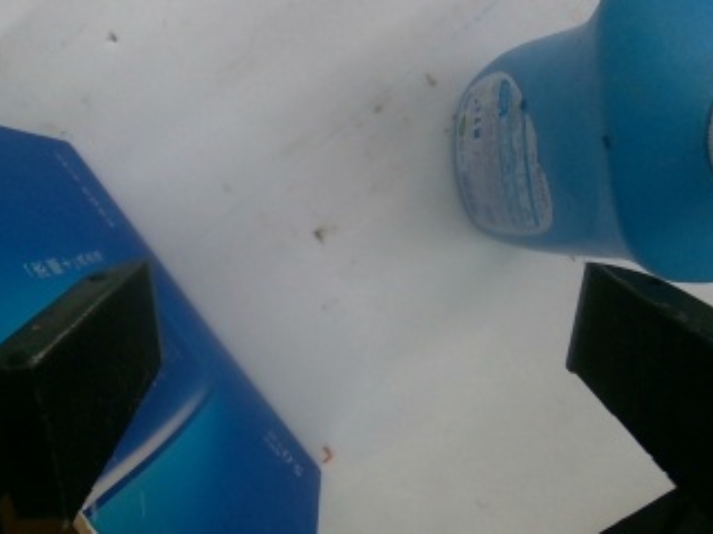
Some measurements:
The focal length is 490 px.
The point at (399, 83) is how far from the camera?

0.263 meters

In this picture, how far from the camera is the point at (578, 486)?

0.307 meters

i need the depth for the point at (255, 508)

0.201 meters

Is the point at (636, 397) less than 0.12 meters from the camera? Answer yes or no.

Yes

